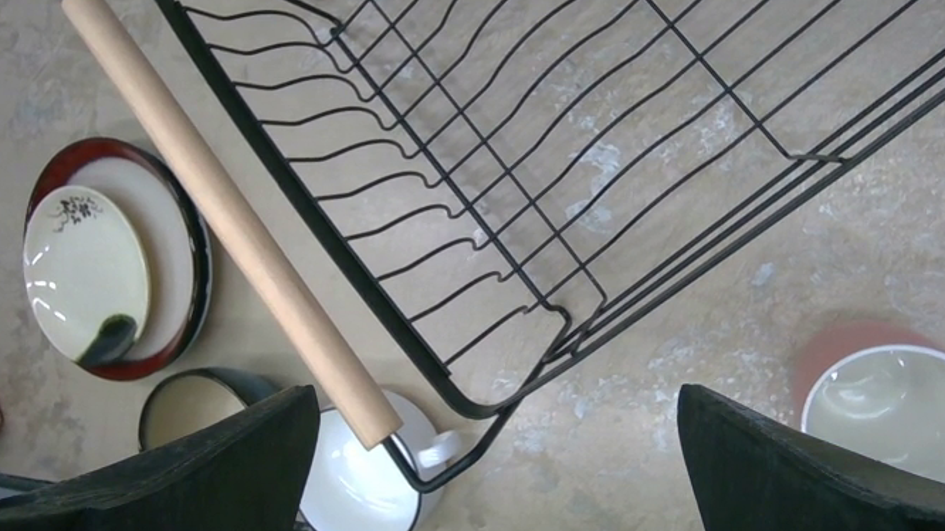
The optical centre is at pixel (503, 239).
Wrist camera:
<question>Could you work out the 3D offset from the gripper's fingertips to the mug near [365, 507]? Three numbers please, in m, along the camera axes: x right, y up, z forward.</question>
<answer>(-0.098, -0.159, 0.299)</answer>
